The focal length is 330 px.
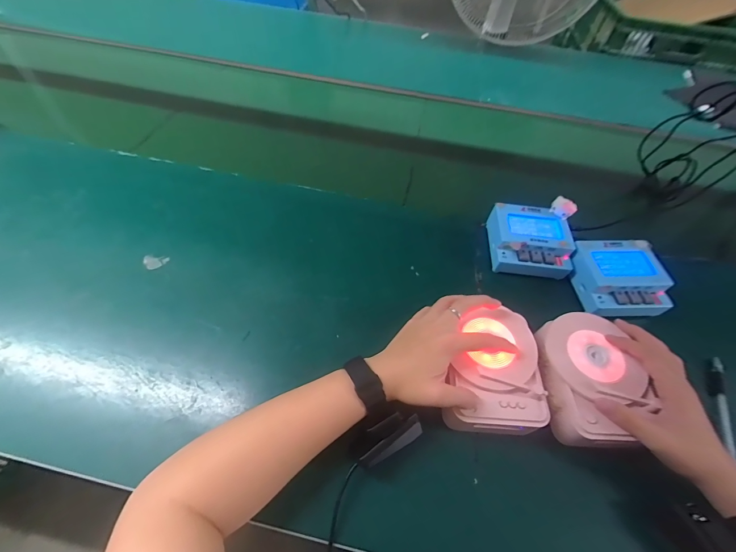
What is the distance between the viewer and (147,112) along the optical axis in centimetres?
126.5

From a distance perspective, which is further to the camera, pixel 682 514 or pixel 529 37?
pixel 529 37

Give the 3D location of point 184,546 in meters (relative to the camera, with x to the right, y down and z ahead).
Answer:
(-0.123, 0.181, 0.224)

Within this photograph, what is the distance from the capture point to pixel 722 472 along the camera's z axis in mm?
291

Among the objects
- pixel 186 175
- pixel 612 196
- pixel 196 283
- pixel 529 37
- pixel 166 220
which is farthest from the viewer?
pixel 529 37

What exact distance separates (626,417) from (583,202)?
2.144 ft

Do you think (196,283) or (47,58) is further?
(47,58)

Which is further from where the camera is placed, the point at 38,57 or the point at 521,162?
the point at 38,57

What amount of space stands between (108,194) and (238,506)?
495mm

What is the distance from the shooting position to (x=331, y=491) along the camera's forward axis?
0.32m

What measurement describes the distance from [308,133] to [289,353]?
1.883ft

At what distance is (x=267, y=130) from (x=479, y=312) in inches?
27.14

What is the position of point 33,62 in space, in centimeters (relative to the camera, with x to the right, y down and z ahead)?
(-100.9, -64.3, 100.4)

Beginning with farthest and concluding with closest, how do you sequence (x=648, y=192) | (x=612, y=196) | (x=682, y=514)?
(x=612, y=196) > (x=648, y=192) > (x=682, y=514)

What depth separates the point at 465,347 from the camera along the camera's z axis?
1.096 ft

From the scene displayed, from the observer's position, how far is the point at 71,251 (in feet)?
1.49

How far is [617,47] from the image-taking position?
3.736 feet

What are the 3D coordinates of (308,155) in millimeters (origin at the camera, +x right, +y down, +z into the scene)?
(-141, -283, 785)

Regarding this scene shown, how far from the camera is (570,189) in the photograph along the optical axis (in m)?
0.79

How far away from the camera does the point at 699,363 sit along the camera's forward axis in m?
0.41

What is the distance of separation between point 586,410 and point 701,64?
159.4 centimetres

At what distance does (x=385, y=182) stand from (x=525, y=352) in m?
0.44

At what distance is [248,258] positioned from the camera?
46.6 cm
